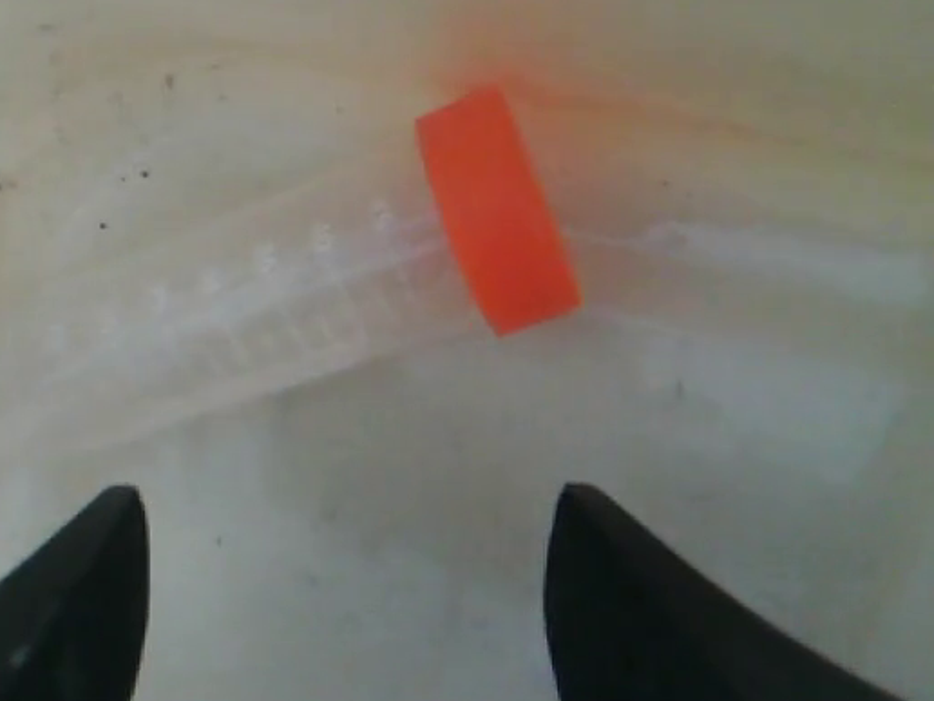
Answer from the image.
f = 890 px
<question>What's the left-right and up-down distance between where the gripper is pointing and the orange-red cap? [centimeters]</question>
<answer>Right 2.2cm, then up 3.9cm</answer>
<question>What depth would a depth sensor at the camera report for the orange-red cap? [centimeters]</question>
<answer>Approximately 12.6cm</answer>
